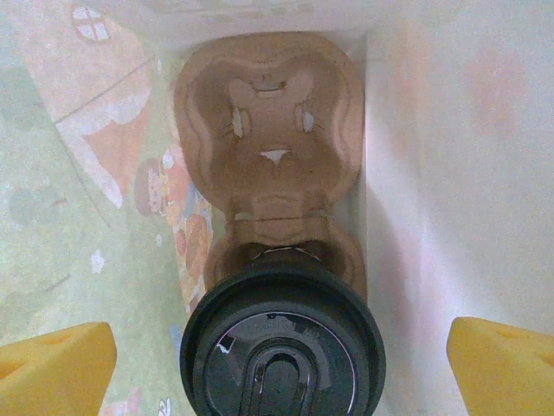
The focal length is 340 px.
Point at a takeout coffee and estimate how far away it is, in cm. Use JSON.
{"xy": [282, 346], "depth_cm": 13.2}
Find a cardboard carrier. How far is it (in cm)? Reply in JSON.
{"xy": [268, 130], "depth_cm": 24.3}
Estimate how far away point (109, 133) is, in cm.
12.0
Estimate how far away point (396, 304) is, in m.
0.169
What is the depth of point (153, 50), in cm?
16.0
